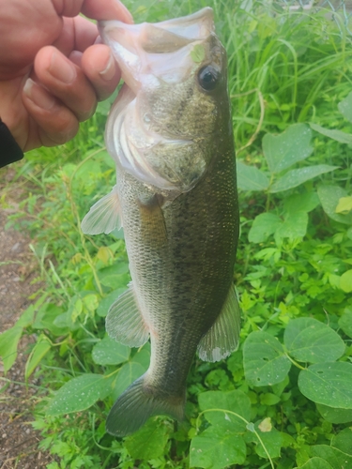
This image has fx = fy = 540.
### What does the fish measure lengthwise? Use a full sentence.
The overall length of the fish works out to 28.6cm.

### distance from the fish located at (172, 206) to the broad green leaf located at (299, 176)? Use a full sentence.
A straight line from the fish located at (172, 206) to the broad green leaf located at (299, 176) would be 21.1cm long.

### Which is farther from the spot the photo was taken from, the broad green leaf located at (299, 176) or the fish? Use a full sentence.
Comparing how far the broad green leaf located at (299, 176) and the fish are from the camera, the farther is the broad green leaf.

